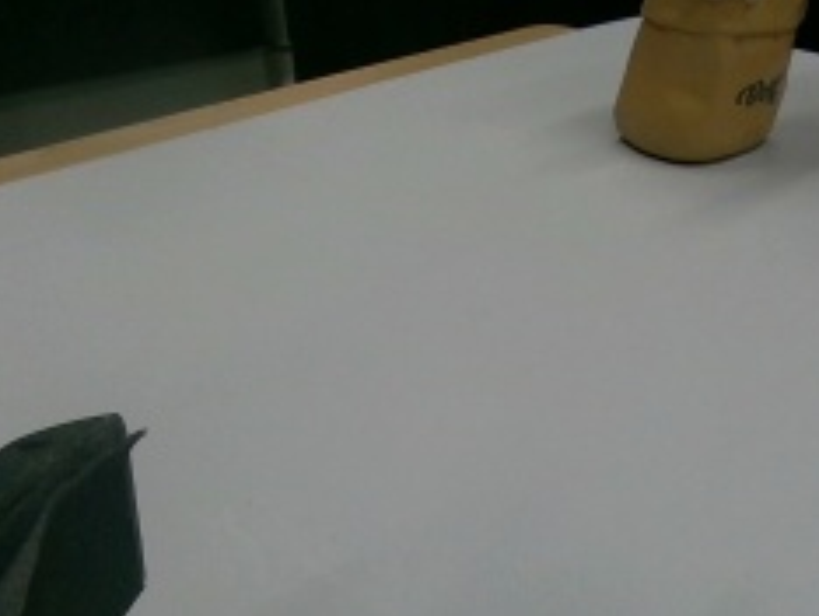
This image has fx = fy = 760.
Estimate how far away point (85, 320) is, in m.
0.27
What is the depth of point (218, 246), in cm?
31.8
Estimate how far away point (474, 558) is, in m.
0.19
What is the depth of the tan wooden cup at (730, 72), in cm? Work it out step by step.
Actual size ≈ 7.5 cm
Endpoints: (636, 48), (785, 87)
Size in pixels = √((785 − 636)² + (87 − 48)²) = 154 px
Depth = focal length × actual size / size in pixels = 760 × 7.5 / 154 = 37.0 cm
